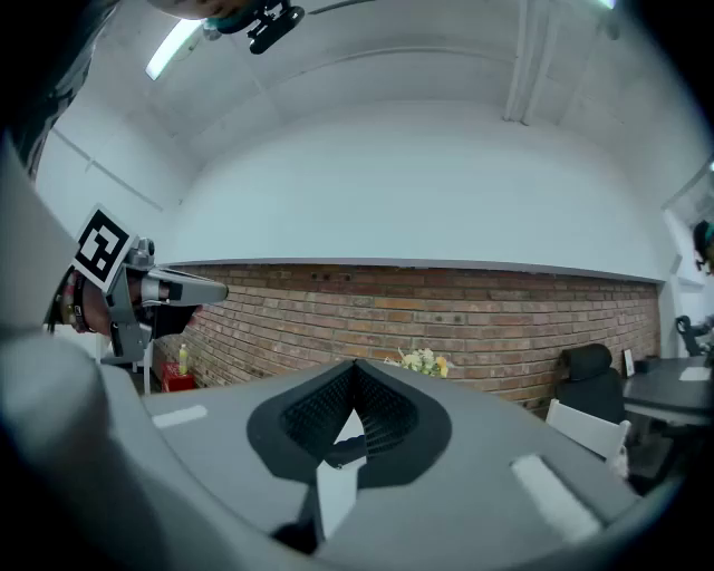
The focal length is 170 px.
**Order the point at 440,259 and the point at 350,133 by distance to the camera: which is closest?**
the point at 440,259

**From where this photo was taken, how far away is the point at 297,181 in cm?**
about 98.7 centimeters

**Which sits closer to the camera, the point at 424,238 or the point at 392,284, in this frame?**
the point at 424,238

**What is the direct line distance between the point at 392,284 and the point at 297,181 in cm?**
about 89.5 centimeters

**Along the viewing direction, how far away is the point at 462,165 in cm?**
about 73.9 centimeters

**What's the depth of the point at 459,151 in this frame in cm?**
about 77.4 centimeters

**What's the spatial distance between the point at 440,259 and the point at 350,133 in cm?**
about 115.1 centimeters

